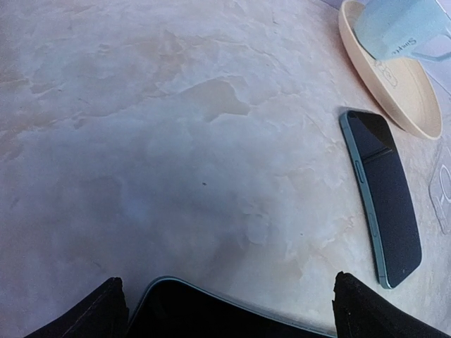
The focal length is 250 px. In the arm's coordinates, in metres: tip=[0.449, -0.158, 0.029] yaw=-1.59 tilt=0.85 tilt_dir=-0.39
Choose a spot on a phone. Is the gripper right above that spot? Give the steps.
Phone: pixel (373, 151)
Going straight down, the gripper lands at: (212, 286)
Error right in the image ~ 0.133 m
Error up in the image ~ 0.086 m
Image right, in the arm's axes = (cos(yaw), sin(yaw)) = (cos(-1.59), sin(-1.59)) = (-0.019, -1.000)
Image up, in the arm's axes = (-sin(yaw), cos(yaw)) = (1.000, -0.019)
Move = error right * image right + error up * image up = 0.133 * (-0.019, -1.000) + 0.086 * (1.000, -0.019) = (0.083, -0.135) m
New position = tip + move = (0.449, -0.158) + (0.083, -0.135) = (0.532, -0.293) m
Distance to move = sqrt(0.083**2 + (-0.135)**2) = 0.158 m
Lined up (within 0.02 m)? 0.158 >= 0.02, so no
